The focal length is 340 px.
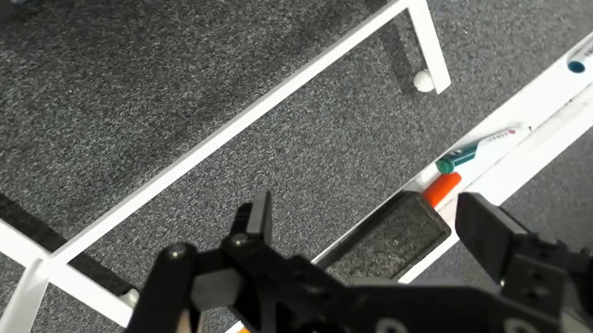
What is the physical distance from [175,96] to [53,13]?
12.68 inches

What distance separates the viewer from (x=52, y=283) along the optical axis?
1.003m

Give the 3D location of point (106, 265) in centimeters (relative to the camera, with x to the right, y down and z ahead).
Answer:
(-58.3, 30.3, 104.6)

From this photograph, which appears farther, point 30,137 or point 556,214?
point 556,214

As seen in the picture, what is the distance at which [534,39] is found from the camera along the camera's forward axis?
142.1 centimetres

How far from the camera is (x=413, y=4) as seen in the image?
3.440 feet

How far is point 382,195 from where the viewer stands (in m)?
1.401

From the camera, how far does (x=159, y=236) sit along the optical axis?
108.0 centimetres

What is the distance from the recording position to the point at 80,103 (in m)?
0.868

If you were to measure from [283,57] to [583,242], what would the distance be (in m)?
2.432

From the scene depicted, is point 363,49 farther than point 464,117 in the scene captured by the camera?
No

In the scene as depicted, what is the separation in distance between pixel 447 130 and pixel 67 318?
151.6 centimetres

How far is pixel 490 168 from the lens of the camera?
1.204 ft

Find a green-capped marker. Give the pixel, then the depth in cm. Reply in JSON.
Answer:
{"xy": [459, 157], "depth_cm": 32.4}

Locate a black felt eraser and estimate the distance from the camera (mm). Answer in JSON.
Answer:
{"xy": [400, 233], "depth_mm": 300}

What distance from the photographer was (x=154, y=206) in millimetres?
1040

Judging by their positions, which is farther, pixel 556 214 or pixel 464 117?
pixel 556 214

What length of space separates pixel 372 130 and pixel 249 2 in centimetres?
61.6

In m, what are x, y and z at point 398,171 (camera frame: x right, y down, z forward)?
(0.415, 0.022, 1.390)
